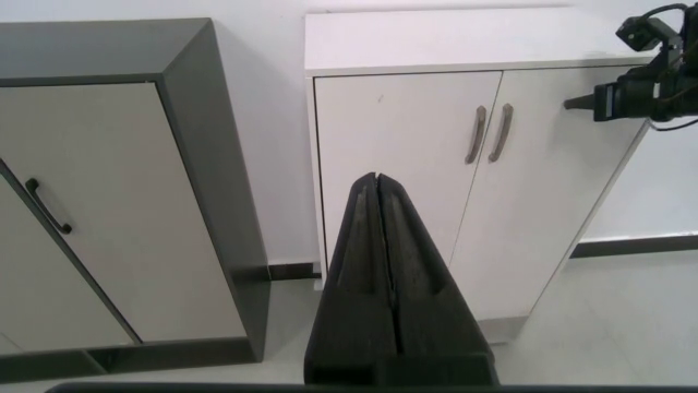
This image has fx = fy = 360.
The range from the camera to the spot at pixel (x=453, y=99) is 0.477 metres.
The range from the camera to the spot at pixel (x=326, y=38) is 0.526 metres.
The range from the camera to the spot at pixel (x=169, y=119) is 0.464 metres.
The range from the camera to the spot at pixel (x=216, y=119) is 0.634 metres.
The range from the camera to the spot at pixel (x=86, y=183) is 0.515 metres.
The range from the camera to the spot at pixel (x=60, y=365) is 0.840 metres.
